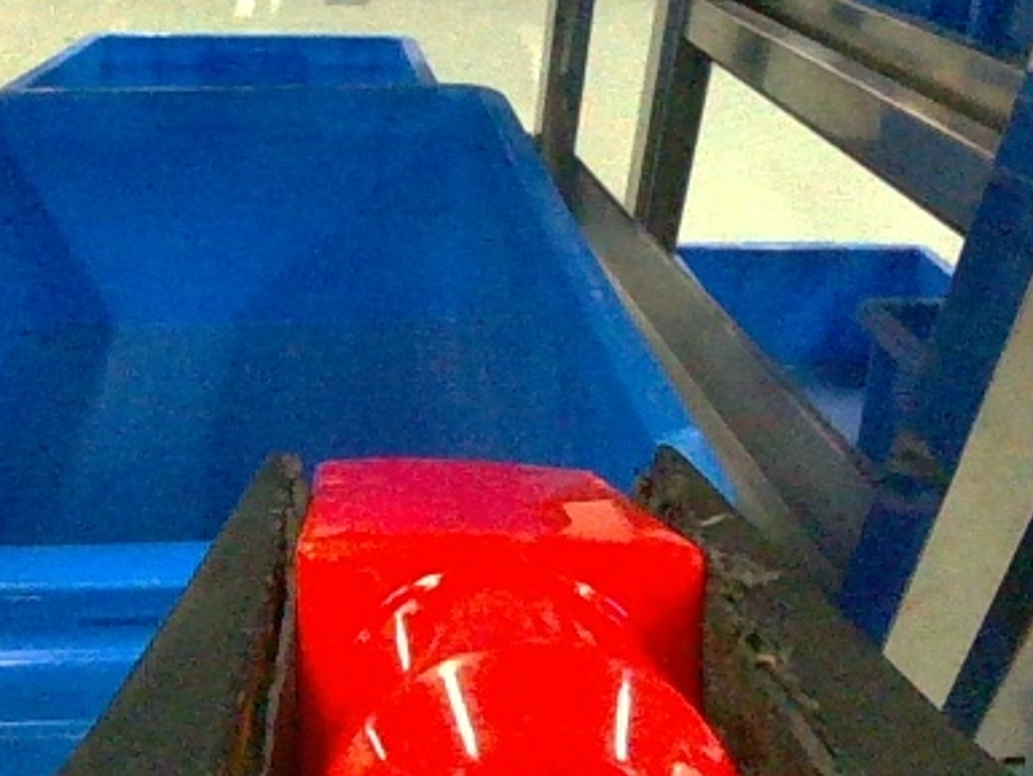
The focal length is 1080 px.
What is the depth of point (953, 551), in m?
0.401
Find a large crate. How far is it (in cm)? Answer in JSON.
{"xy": [124, 60], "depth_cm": 106.5}
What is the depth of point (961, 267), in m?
0.377
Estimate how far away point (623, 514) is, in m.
0.084
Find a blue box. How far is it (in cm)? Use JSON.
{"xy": [105, 299], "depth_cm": 70.7}
